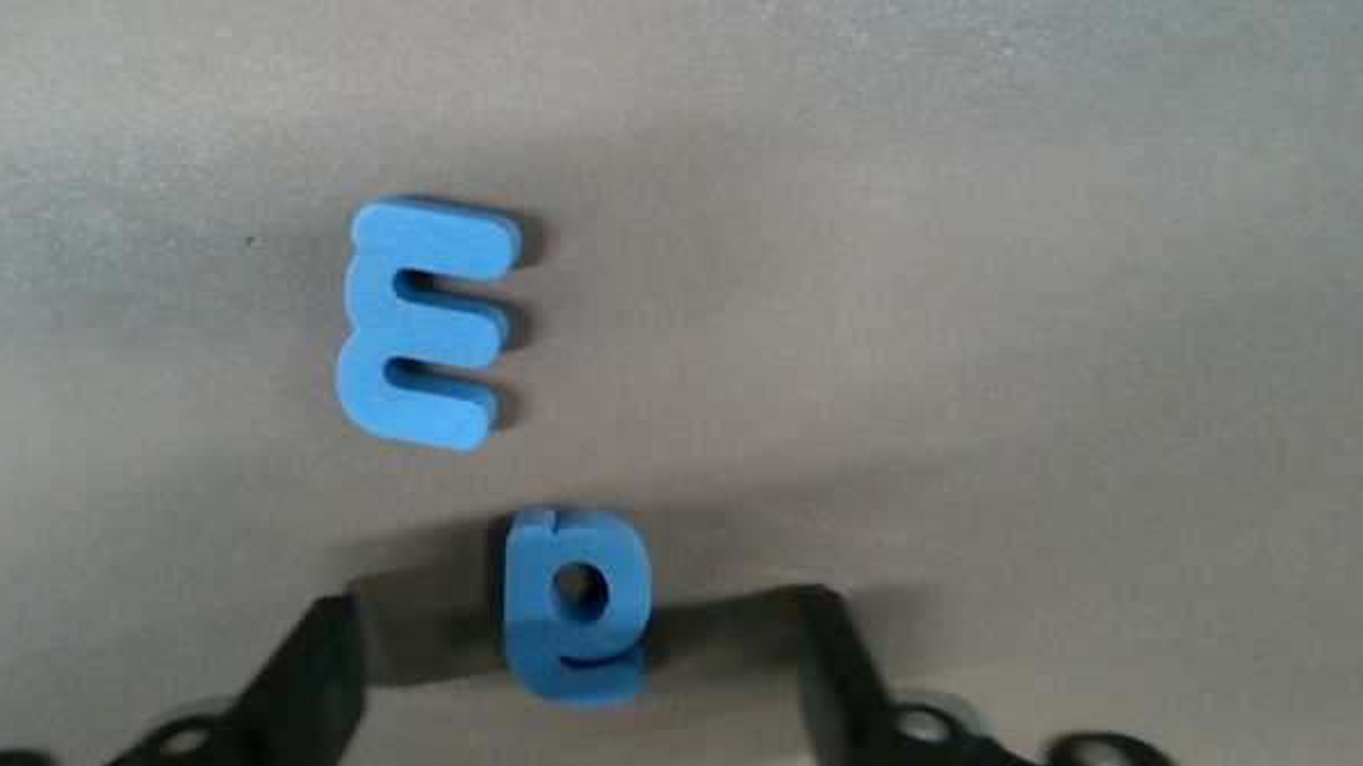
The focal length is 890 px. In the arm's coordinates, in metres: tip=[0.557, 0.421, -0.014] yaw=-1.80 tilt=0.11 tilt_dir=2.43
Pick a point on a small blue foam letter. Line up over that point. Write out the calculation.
Small blue foam letter: pixel (575, 605)
Going straight down, the gripper lands at: (580, 616)
Gap right in the picture ~ 0.001 m
Gap up in the picture ~ 0.013 m
Picture right, in the arm's axes = (cos(yaw), sin(yaw)) = (cos(-1.80), sin(-1.80)) = (-0.227, -0.974)
Picture up, in the arm's axes = (-sin(yaw), cos(yaw)) = (0.974, -0.227)
Move = gap right * picture right + gap up * picture up = 0.001 * (-0.227, -0.974) + 0.013 * (0.974, -0.227) = (0.012, -0.004) m
Goal = tip + move = (0.557, 0.421) + (0.012, -0.004) = (0.569, 0.417) m
Distance to move = sqrt(0.012**2 + (-0.004)**2) = 0.013 m
Lined up to begin with (within 0.02 m)? 0.013 < 0.02, so yes
